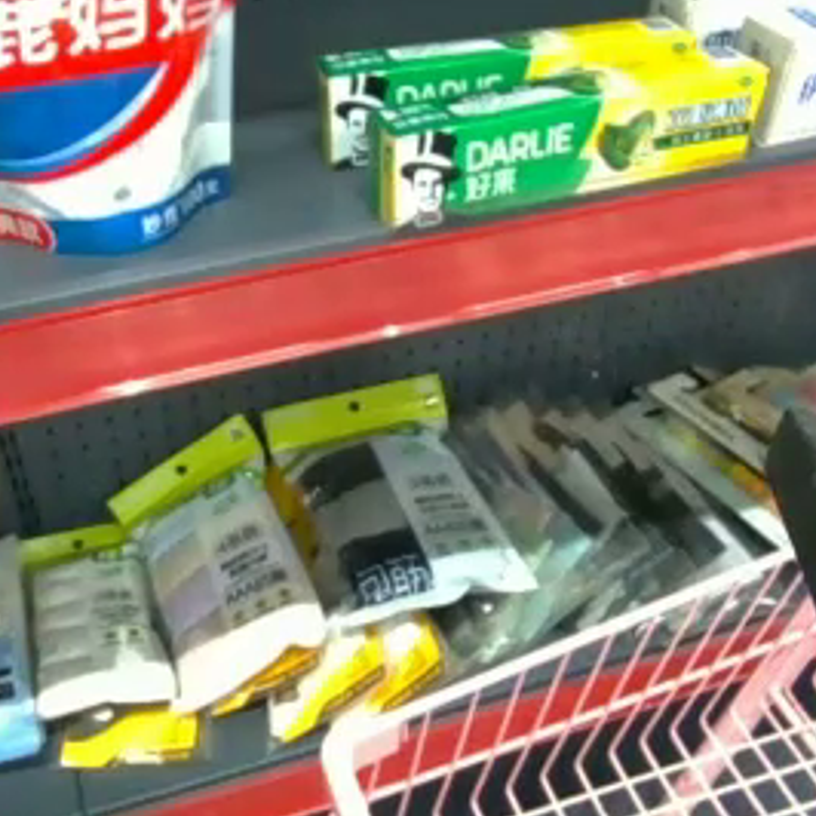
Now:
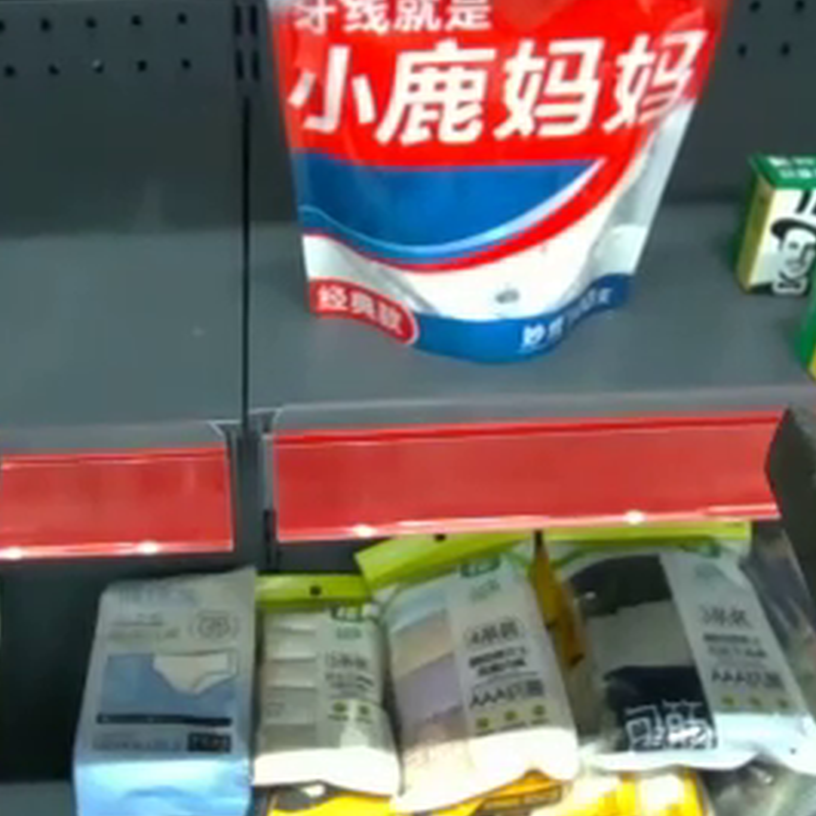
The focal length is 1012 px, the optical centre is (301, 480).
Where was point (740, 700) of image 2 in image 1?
[451, 544]
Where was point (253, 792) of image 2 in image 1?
[44, 729]
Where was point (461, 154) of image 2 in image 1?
[45, 73]
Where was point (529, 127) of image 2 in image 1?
[96, 42]
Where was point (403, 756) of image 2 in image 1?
[175, 663]
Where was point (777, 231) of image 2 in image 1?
[341, 113]
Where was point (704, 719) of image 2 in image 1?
[422, 566]
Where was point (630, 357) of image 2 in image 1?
[238, 231]
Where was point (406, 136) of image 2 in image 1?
out of view
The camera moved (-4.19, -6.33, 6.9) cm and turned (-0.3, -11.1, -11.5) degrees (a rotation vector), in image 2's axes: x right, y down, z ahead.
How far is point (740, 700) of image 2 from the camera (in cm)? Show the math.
Match in image 1: (451, 544)
Lens distortion: small
Corrected for the turn = (451, 544) rotated by (0.3, 11.1, 11.5) degrees = (642, 592)
Parallax in y = 592 - 700 = -108 px
Pixels from centre = 592 - 480 = 112 px
Depth = (focal length * move down - pixels from centre * move ahead) / parallax = (1012 * (-6.33) - 112 * 6.9) / (-108) = (-6405.96 - 772.8) / (-108) = -7178.76 / (-108) = 66.5 cm
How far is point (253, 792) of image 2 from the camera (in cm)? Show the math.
Match in image 1: (44, 729)
Lens distortion: small
Corrected for the turn = (44, 729) rotated by (0.3, 11.1, 11.5) degrees = (202, 680)
Parallax in y = 680 - 792 = -112 px
Pixels from centre = 680 - 480 = 200 px
Depth = (focal length * move down - pixels from centre * move ahead) / parallax = (1012 * (-6.33) - 200 * 6.9) / (-112) = (-6405.96 - 1380) / (-112) = -7785.96 / (-112) = 69.5 cm
